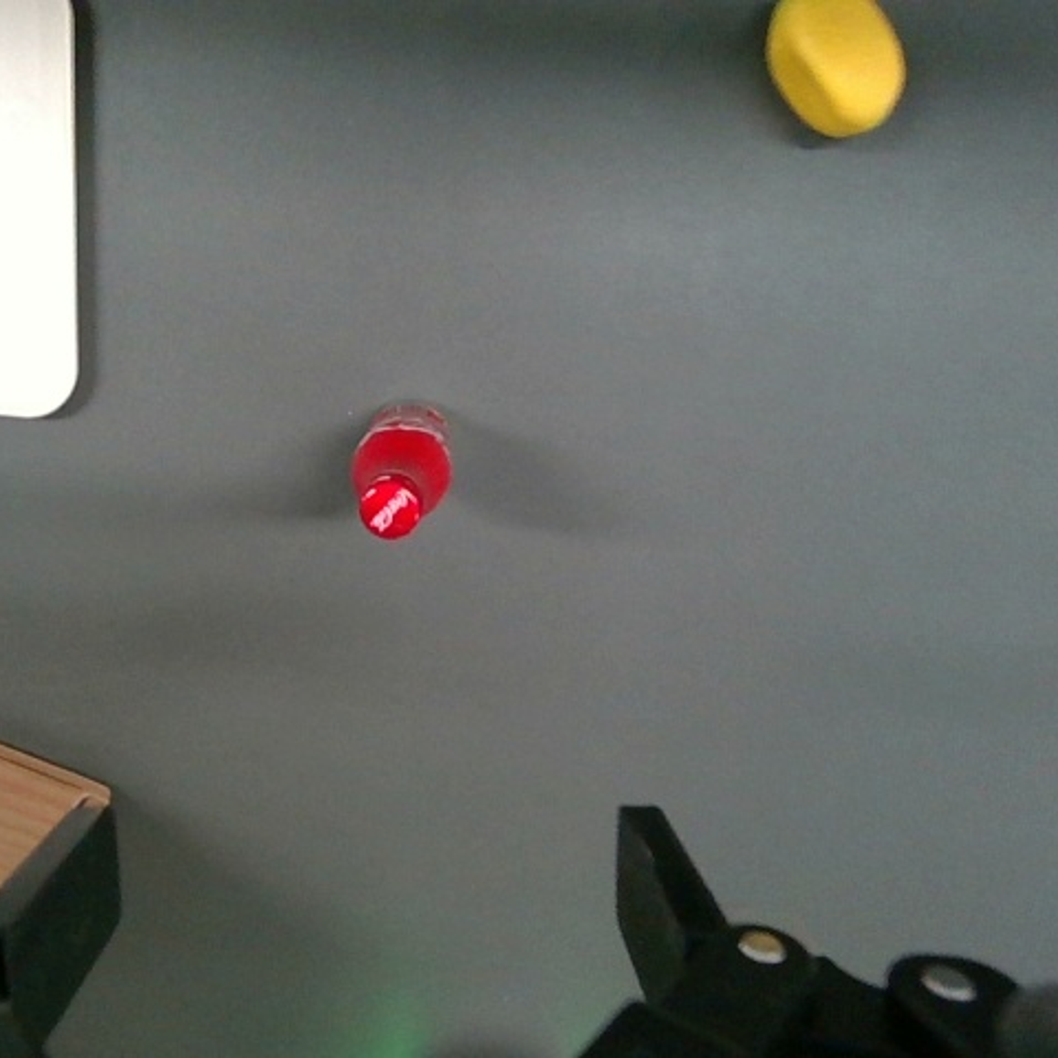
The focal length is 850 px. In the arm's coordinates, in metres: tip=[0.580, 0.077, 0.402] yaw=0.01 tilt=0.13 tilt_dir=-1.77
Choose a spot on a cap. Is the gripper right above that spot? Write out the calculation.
Cap: at (389, 505)
Where the gripper would land: (405, 516)
Error right in the image ≈ -0.007 m
Error up in the image ≈ 0.005 m
Image right, in the arm's axes = (cos(yaw), sin(yaw)) = (cos(0.01), sin(0.01)) = (1.000, 0.010)
Image up, in the arm's axes = (-sin(yaw), cos(yaw)) = (-0.010, 1.000)
Move = error right · image right + error up · image up = -0.007 · (1.000, 0.010) + 0.005 · (-0.010, 1.000) = (-0.007, 0.005) m
New position = tip + move = (0.580, 0.077) + (-0.007, 0.005) = (0.573, 0.082) m
Distance to move = √((-0.007)² + 0.005²) = 0.009 m
Lined up (within 0.02 m)? 0.009 < 0.02, so yes
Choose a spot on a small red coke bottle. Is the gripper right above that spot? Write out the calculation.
Small red coke bottle: at (404, 457)
Where the gripper would land: (405, 516)
Error right in the image ≈ -0.002 m
Error up in the image ≈ 0.019 m
Image right, in the arm's axes = (cos(yaw), sin(yaw)) = (cos(0.01), sin(0.01)) = (1.000, 0.010)
Image up, in the arm's axes = (-sin(yaw), cos(yaw)) = (-0.010, 1.000)
Move = error right · image right + error up · image up = -0.002 · (1.000, 0.010) + 0.019 · (-0.010, 1.000) = (-0.002, 0.019) m
New position = tip + move = (0.580, 0.077) + (-0.002, 0.019) = (0.578, 0.096) m
Distance to move = √((-0.002)² + 0.019²) = 0.019 m
Lined up (within 0.02 m)? 0.019 < 0.02, so yes
